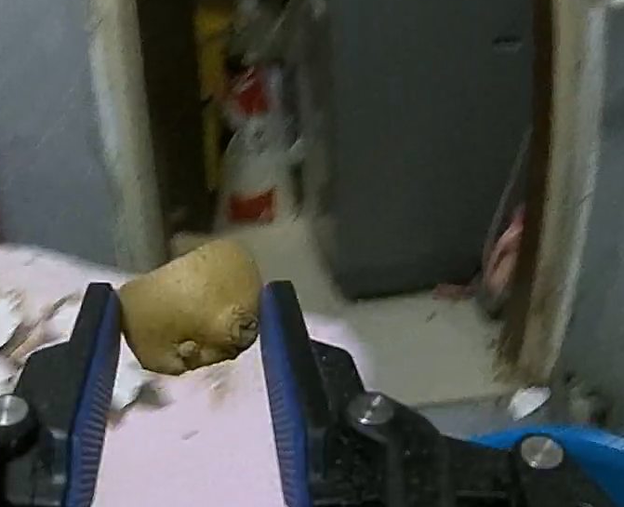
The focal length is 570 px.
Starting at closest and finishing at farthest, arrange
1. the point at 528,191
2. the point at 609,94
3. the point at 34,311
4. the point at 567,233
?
the point at 34,311
the point at 609,94
the point at 567,233
the point at 528,191

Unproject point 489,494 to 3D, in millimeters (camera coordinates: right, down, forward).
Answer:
(28, 36, 77)

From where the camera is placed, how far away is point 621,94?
0.799 meters

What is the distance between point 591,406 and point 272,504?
0.842 metres

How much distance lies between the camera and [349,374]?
9.7 cm

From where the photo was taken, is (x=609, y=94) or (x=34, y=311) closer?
(x=34, y=311)

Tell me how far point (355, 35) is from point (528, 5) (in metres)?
0.412

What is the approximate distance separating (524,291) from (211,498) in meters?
0.881

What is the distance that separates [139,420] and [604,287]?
2.904 feet

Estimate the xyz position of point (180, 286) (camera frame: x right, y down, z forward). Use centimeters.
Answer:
(-2.7, 0.7, 11.8)

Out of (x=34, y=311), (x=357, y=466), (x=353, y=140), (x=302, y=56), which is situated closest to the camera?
(x=357, y=466)

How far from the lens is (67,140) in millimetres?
765

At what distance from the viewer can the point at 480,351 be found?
1191 millimetres

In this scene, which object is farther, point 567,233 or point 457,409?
point 457,409

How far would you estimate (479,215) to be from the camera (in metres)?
1.292

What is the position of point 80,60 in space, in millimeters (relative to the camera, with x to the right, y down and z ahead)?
(-320, -268, 717)

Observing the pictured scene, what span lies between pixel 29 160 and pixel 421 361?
33.54 inches

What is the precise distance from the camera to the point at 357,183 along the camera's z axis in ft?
4.025

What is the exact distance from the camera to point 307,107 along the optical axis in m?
1.493

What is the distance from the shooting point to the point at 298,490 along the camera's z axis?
7.8 centimetres

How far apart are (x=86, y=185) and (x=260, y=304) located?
76.1cm

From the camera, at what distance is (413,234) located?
51.37 inches
